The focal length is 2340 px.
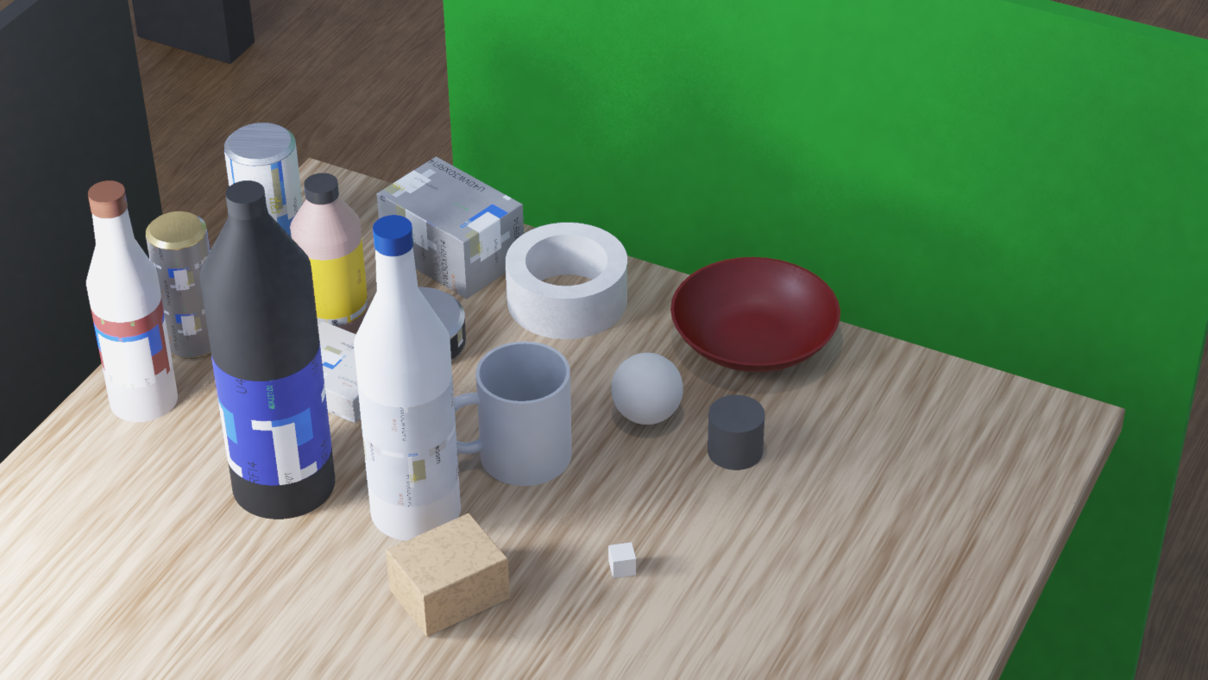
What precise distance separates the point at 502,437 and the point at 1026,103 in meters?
0.666

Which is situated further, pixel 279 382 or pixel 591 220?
pixel 591 220

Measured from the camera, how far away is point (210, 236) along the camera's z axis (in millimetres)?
3538

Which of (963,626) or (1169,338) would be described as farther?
(1169,338)

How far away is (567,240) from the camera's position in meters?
2.189

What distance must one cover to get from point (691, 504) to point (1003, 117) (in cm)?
57.9

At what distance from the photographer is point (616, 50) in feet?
8.142

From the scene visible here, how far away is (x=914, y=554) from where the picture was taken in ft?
6.344

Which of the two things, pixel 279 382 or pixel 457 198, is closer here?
pixel 279 382

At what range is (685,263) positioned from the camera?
103.18 inches

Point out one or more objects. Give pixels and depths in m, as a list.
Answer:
- bottle (128, 313): 1.983 m

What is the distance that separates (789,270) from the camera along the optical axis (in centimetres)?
216.7

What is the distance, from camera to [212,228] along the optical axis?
3552 mm

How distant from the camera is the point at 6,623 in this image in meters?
1.882

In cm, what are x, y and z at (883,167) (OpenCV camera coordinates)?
(28.7, -17.7, 241.1)

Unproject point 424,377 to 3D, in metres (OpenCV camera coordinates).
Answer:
(-0.141, 0.029, 1.839)

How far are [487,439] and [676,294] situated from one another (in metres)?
0.256

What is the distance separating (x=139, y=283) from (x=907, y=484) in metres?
0.673
